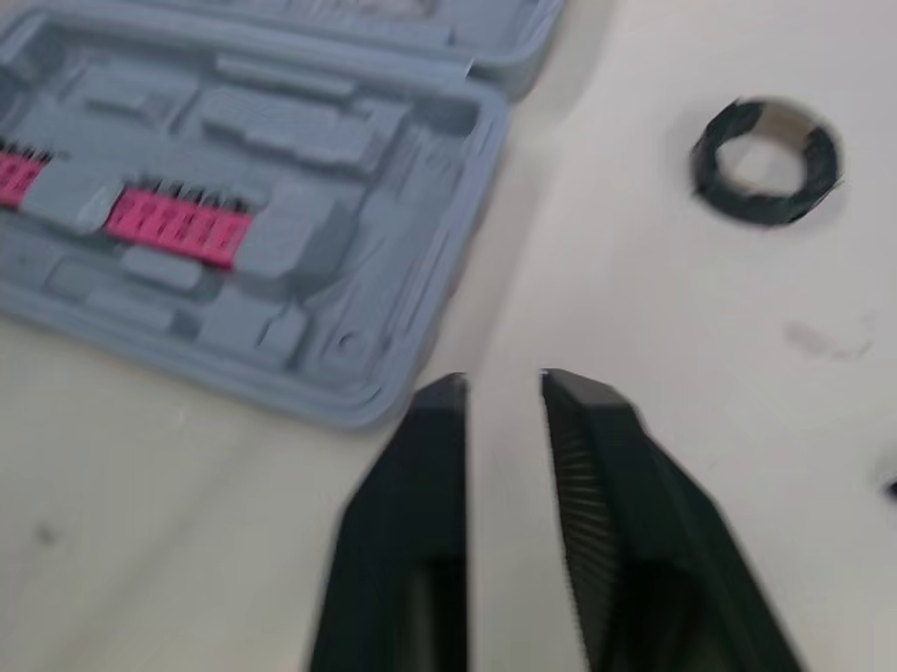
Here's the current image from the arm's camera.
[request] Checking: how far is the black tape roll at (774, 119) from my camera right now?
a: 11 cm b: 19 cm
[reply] b
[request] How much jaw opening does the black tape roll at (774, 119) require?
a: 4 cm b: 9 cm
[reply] a
